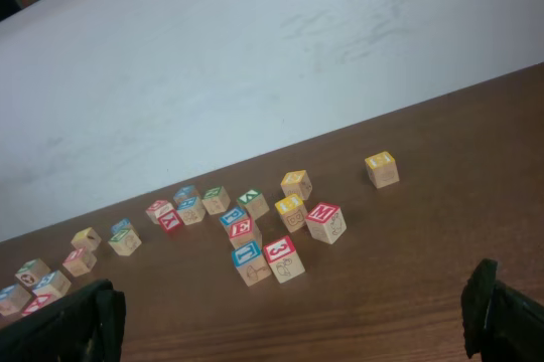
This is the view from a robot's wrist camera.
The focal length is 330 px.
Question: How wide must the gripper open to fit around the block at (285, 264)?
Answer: 3.0 centimeters

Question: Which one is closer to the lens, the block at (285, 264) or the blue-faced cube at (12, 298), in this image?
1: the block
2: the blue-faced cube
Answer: 1

